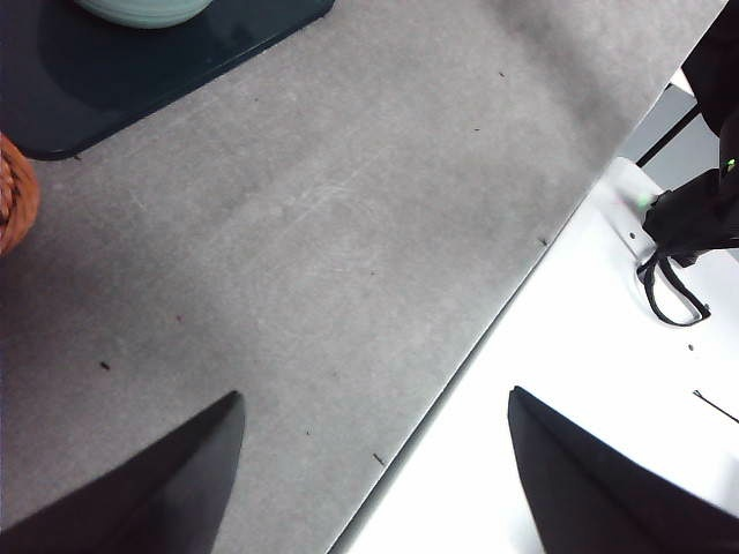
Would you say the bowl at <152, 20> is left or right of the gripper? left
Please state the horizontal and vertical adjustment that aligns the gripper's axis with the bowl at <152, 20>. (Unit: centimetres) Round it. The alignment correction needed for the bowl at <152, 20> in the tool frame is 14 cm to the left and 11 cm up.
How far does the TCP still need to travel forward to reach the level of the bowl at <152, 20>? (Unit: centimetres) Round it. Approx. 26 cm.
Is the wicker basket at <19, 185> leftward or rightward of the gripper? Easy: left.
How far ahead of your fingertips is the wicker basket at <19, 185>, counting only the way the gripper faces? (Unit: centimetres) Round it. 12 cm ahead.
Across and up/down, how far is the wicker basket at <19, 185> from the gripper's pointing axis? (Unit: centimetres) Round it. Shift 16 cm to the left and 3 cm up.
